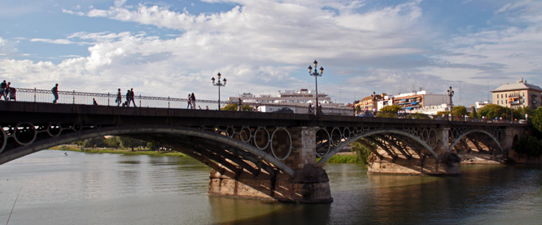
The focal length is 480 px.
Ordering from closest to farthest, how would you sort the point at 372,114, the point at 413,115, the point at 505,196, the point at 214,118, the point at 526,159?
the point at 214,118 → the point at 505,196 → the point at 372,114 → the point at 413,115 → the point at 526,159

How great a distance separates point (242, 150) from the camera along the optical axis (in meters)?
26.4

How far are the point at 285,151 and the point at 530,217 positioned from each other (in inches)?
541

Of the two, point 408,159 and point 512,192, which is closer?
point 512,192

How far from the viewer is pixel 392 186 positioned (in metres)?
37.9

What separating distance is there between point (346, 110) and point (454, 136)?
21076mm

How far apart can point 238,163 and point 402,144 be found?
25.0 meters

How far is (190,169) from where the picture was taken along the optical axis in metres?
51.7

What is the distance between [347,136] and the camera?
34.7 m

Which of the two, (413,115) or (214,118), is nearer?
(214,118)

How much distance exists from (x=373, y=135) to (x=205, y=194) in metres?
16.5

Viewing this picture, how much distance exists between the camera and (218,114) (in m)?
23.3

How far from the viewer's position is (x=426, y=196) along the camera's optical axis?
32.7m

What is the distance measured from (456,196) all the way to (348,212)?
35.1ft

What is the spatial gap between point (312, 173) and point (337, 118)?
199 inches

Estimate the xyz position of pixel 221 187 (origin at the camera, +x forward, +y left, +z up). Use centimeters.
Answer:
(3114, 321, -489)

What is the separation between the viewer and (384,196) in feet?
107

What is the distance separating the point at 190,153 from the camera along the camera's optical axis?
94.0ft

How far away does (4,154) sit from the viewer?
15.1 meters

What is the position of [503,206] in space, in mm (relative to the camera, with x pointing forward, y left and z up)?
(28209, -13797, -5607)

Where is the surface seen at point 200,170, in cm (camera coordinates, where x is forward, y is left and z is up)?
(4945, 729, -607)

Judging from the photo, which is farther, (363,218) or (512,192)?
(512,192)

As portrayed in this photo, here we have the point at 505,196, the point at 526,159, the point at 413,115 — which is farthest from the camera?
the point at 526,159
